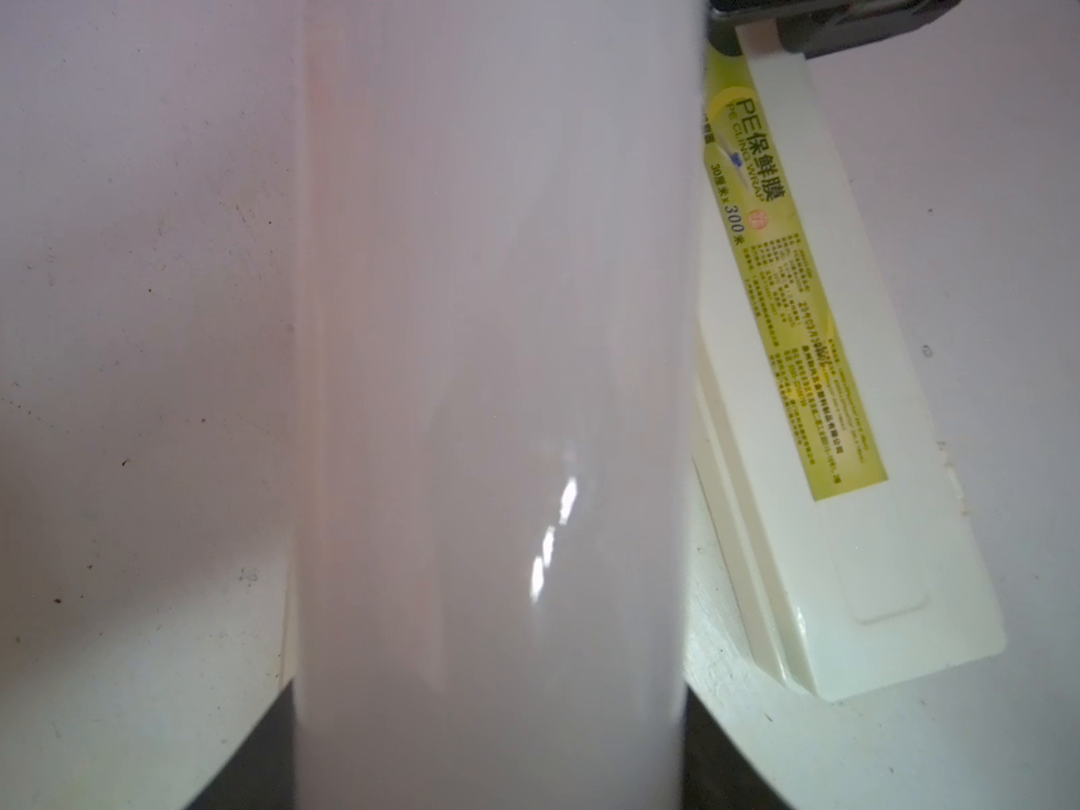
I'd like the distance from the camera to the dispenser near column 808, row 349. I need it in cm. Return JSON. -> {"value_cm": 16.9}
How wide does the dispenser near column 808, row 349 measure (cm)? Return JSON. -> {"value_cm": 8.0}
